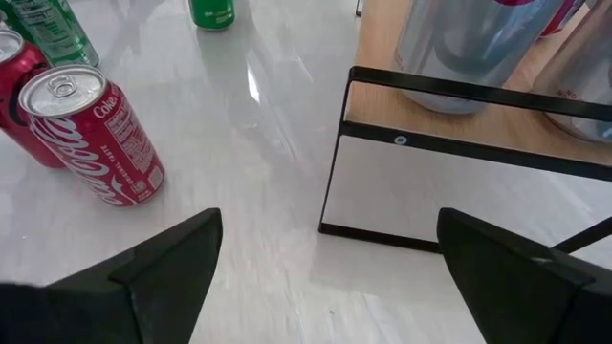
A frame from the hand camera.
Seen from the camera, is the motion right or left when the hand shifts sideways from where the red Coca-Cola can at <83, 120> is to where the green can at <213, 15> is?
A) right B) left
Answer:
A) right
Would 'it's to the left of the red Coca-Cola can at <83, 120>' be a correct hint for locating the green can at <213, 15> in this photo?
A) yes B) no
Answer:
B) no
